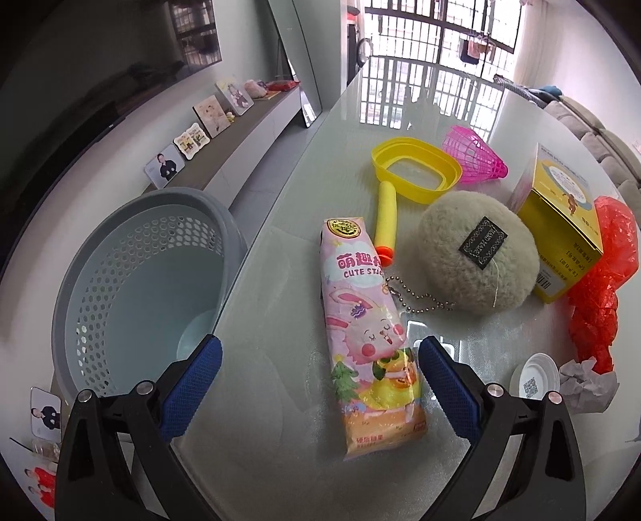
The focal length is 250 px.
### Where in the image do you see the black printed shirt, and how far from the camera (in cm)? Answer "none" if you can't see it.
none

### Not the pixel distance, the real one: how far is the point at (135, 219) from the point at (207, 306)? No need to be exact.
21 centimetres.

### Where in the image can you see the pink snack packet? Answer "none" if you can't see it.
(367, 333)

